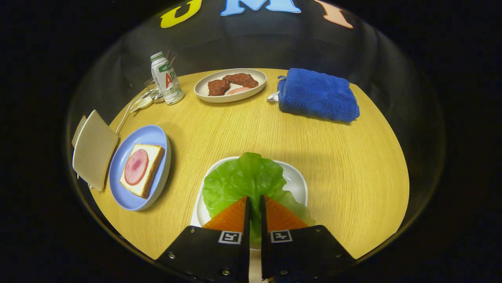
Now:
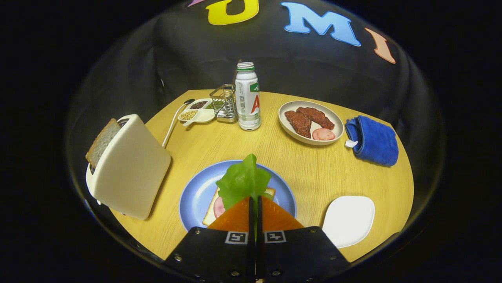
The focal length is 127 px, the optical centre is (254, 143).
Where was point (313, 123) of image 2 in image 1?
[232, 85]
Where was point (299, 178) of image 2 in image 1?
[193, 136]
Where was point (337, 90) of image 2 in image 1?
[281, 57]
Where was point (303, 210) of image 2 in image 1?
[187, 171]
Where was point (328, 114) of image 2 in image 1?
[255, 74]
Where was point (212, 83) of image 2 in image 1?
hidden
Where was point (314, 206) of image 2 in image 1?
[200, 167]
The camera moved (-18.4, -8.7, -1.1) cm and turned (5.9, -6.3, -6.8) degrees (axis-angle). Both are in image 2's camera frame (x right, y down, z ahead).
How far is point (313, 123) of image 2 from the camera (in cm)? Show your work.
Match in image 1: (232, 85)
Lens distortion: too large to triangulate
Depth ≈ 35.6 cm
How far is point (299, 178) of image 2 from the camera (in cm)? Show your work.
Match in image 1: (193, 136)
Lens distortion: too large to triangulate
Depth ≈ 24.4 cm
